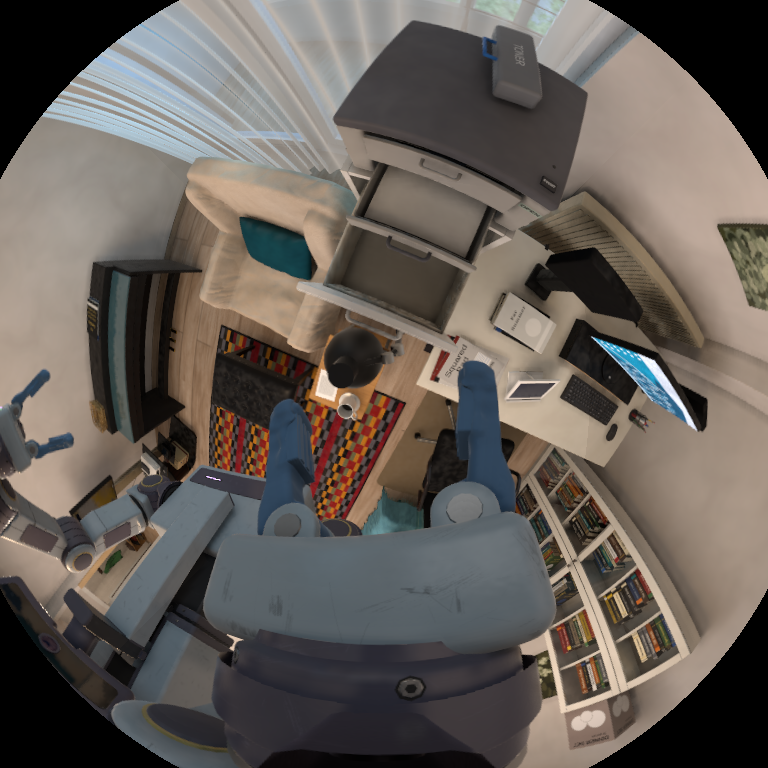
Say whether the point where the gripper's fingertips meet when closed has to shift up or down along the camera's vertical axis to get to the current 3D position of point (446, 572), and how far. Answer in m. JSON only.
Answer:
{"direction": "down", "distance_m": 0.025}

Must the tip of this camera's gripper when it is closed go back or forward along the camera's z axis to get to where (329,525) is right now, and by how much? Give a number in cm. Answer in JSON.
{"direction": "forward", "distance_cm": 25.0}

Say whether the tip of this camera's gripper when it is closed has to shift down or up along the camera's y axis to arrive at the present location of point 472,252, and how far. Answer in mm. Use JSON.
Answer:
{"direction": "up", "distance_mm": 263}

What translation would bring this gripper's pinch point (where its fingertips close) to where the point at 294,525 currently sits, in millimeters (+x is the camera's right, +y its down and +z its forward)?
(-24, 34, -58)

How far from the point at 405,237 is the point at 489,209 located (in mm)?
195

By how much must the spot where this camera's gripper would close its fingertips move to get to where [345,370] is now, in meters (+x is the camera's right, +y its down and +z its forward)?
(-0.073, -0.033, 0.386)

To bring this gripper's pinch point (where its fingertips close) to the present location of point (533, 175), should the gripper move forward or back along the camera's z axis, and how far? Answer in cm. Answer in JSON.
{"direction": "forward", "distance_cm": 12.2}

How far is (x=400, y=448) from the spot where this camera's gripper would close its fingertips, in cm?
199.6

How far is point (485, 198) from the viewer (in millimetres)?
334

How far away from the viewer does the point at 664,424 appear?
1014 mm

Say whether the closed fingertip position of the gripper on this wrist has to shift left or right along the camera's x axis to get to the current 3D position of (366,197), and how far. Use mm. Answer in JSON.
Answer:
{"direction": "left", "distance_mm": 32}

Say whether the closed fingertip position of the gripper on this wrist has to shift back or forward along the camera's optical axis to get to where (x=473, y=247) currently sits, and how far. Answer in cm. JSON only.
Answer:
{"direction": "forward", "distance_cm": 32.3}

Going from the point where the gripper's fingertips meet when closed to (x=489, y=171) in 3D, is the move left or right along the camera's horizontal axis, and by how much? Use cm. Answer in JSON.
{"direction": "right", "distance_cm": 14.9}

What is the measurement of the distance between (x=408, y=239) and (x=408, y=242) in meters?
0.018

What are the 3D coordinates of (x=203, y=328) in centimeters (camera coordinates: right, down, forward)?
(-153.7, -47.2, 183.4)

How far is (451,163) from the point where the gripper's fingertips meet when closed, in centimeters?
37.3

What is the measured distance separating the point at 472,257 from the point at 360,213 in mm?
233

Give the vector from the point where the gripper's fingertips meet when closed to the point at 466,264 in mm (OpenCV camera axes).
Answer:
(149, -220, 296)

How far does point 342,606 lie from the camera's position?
33 mm

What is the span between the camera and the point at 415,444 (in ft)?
6.645
